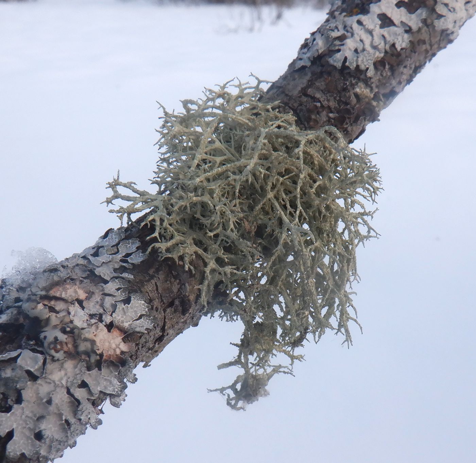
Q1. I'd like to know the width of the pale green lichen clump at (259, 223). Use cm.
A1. 5.5

